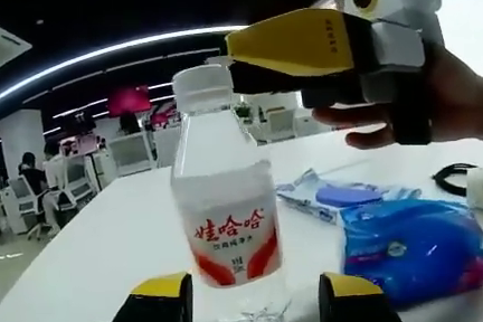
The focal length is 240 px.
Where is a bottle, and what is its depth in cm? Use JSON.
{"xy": [223, 183], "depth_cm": 10.6}
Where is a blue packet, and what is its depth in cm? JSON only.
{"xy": [418, 248], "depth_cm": 14.7}
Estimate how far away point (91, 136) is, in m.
2.90
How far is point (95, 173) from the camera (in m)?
2.81
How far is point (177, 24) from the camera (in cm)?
316.9
